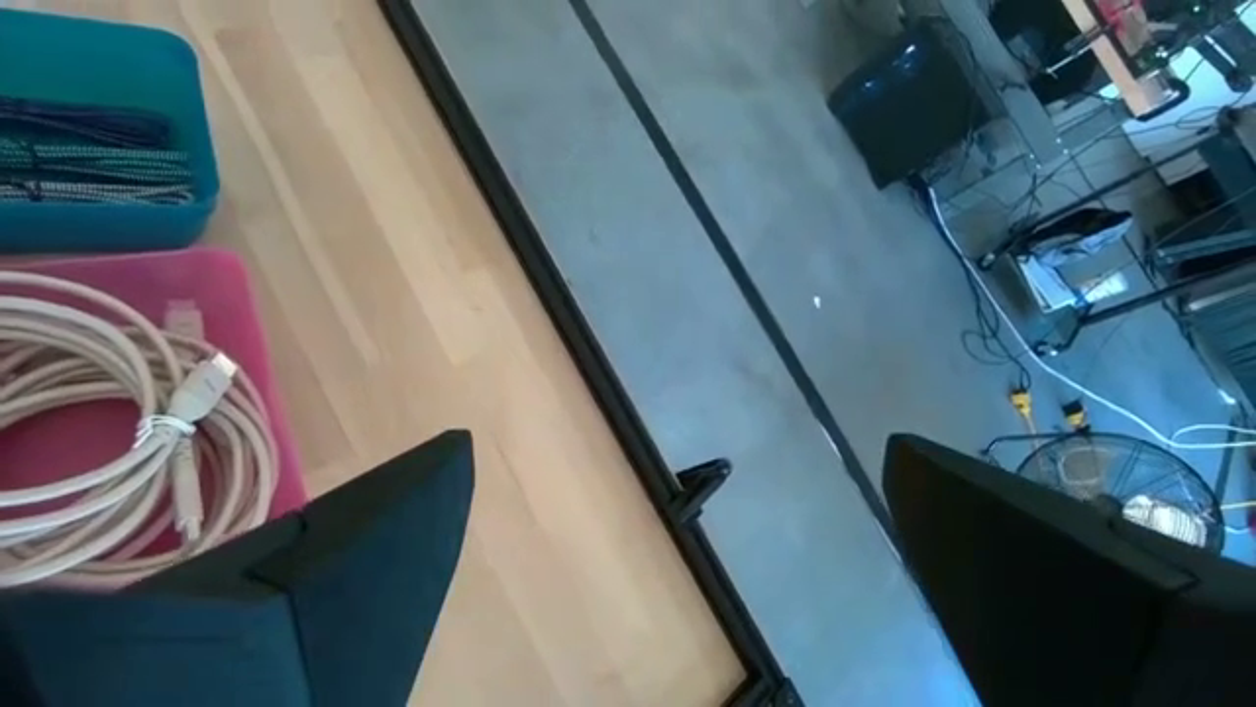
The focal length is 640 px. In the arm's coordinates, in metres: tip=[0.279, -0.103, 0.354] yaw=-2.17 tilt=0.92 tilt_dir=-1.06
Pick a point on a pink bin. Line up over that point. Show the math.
Pink bin: at (67, 440)
Going straight down, the gripper lands at: (343, 593)
Error right in the image ≈ -0.157 m
Error up in the image ≈ 0.069 m
Image right, in the arm's axes = (cos(yaw), sin(yaw)) = (cos(-2.17), sin(-2.17)) = (-0.564, -0.826)
Image up, in the arm's axes = (-sin(yaw), cos(yaw)) = (0.826, -0.564)
Move = error right × image right + error up × image up = -0.157 × (-0.564, -0.826) + 0.069 × (0.826, -0.564) = (0.146, 0.091) m
Goal = tip + move = (0.279, -0.103) + (0.146, 0.091) = (0.425, -0.012) m
Length of the move = √(0.146² + 0.091²) = 0.172 m
Lined up before moving (within 0.02 m)? 0.172 ≥ 0.02, so no
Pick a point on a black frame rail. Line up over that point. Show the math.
Black frame rail: at (678, 491)
Going straight down, the gripper lands at: (343, 593)
Error right in the image ≈ 0.249 m
Error up in the image ≈ 0.090 m
Image right, in the arm's axes = (cos(yaw), sin(yaw)) = (cos(-2.17), sin(-2.17)) = (-0.564, -0.826)
Image up, in the arm's axes = (-sin(yaw), cos(yaw)) = (0.826, -0.564)
Move = error right × image right + error up × image up = 0.249 × (-0.564, -0.826) + 0.090 × (0.826, -0.564) = (-0.066, -0.256) m
Goal = tip + move = (0.279, -0.103) + (-0.066, -0.256) = (0.213, -0.359) m
Length of the move = √((-0.066)² + (-0.256)²) = 0.264 m
Lined up before moving (within 0.02 m)? 0.264 ≥ 0.02, so no
